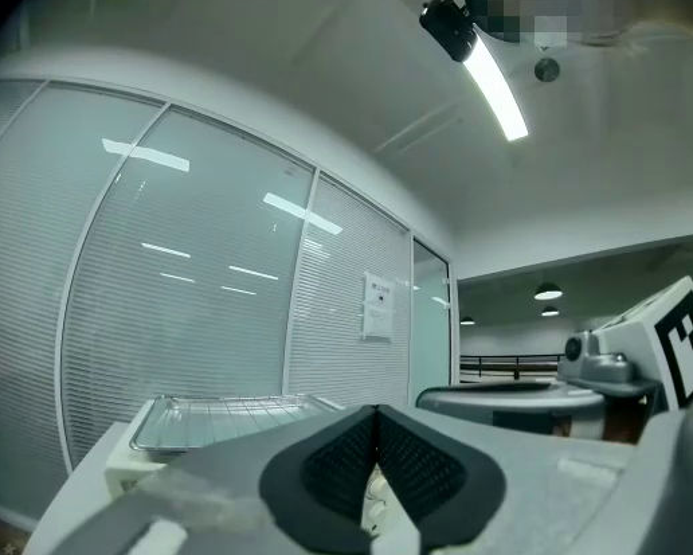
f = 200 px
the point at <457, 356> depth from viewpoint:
206 centimeters
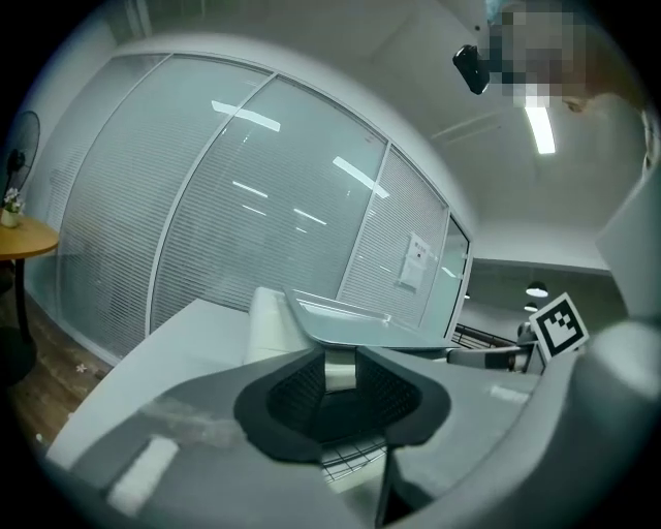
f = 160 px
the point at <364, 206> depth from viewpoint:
105 centimeters
